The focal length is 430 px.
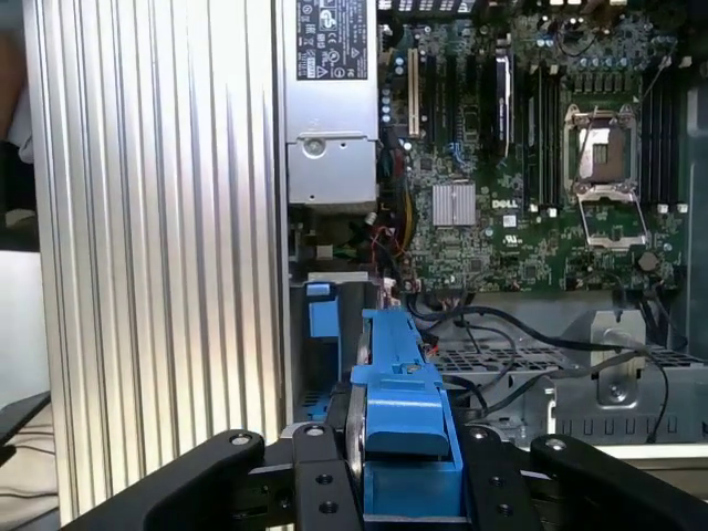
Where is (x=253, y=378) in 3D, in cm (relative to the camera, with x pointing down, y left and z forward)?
(8.2, 7.5, 31.9)

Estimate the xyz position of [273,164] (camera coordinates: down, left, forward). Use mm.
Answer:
(-74, 58, 307)

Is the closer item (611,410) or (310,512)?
(310,512)

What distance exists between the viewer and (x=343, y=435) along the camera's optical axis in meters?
0.106

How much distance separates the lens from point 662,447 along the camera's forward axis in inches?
14.80

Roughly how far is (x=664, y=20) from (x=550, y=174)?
194 millimetres

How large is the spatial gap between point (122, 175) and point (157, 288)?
8.5 centimetres

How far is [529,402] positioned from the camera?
0.371 metres

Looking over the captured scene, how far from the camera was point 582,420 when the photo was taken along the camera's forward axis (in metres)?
0.383

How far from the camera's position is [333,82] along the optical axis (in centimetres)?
30.5

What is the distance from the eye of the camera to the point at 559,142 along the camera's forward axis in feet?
1.467

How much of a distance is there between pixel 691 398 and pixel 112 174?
1.687 feet

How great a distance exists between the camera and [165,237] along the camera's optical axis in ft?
1.029

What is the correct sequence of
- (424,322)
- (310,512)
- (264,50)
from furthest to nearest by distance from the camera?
(424,322), (264,50), (310,512)

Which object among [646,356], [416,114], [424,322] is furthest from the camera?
[424,322]

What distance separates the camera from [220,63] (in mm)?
303

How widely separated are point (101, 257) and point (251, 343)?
126 mm

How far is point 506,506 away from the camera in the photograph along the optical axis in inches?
3.05

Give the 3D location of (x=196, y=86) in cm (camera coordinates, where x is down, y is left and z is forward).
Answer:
(-12.8, 11.3, 30.4)

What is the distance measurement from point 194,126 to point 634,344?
0.404 metres

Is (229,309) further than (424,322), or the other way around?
(424,322)

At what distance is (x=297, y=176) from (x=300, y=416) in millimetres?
186

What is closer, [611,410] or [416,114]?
[611,410]
